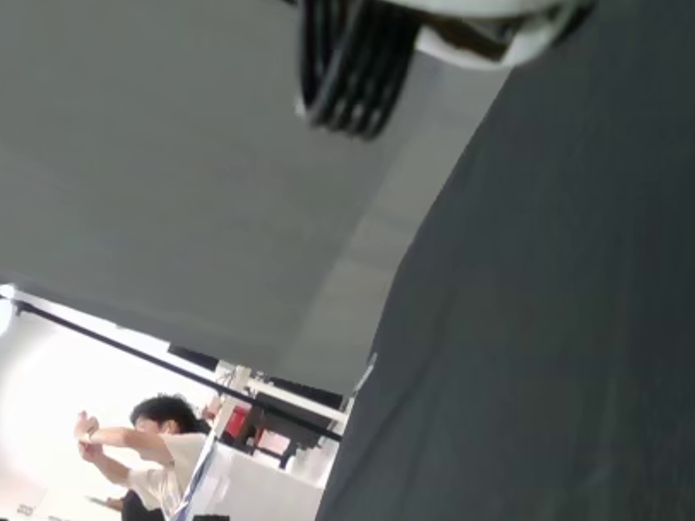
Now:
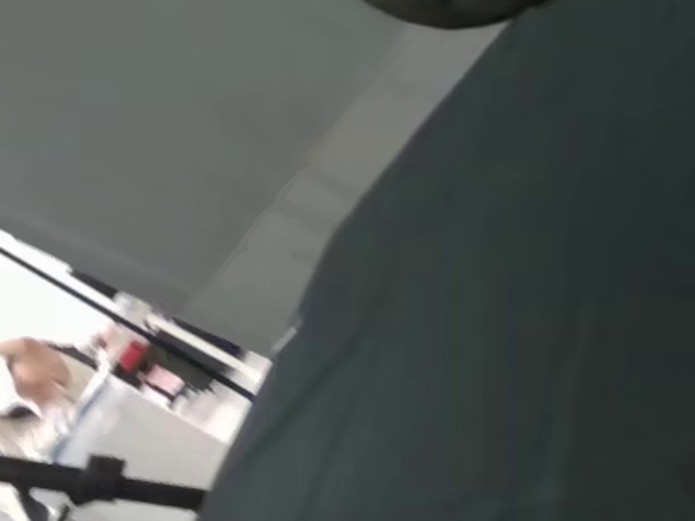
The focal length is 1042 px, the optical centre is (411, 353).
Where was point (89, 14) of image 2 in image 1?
[142, 98]
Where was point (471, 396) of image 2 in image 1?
[529, 395]
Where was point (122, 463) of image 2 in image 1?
[226, 519]
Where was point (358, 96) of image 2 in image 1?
[407, 132]
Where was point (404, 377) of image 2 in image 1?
[469, 390]
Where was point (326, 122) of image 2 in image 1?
[379, 162]
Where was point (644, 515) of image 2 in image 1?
[690, 477]
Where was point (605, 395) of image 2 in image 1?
[646, 368]
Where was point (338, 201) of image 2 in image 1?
[403, 237]
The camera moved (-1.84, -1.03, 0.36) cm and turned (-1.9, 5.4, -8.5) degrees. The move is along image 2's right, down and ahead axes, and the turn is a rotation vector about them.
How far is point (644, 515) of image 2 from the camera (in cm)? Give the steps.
In image 1: (690, 477)
Lens distortion: small
Without the rotation = (690, 477) rotated by (1.9, -5.4, 8.5) degrees = (568, 472)
Shift in x = 568 - 644 = -76 px
Pixels from centre = 568 - 411 = 157 px
Depth = (focal length * move right - pixels from centre * move ahead) / shift = (1042 * (-1.84) - 157 * 0.36) / (-76) = (-1917.28 - 56.52) / (-76) = -1973.8 / (-76) = 26.0 cm
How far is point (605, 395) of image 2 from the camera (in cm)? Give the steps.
In image 1: (646, 368)
Lens distortion: small
Without the rotation = (646, 368) rotated by (1.9, -5.4, 8.5) degrees = (543, 360)
Shift in x = 543 - 605 = -62 px
Pixels from centre = 543 - 411 = 132 px
Depth = (focal length * move right - pixels from centre * move ahead) / shift = (1042 * (-1.84) - 132 * 0.36) / (-62) = (-1917.28 - 47.52) / (-62) = -1964.8 / (-62) = 31.7 cm
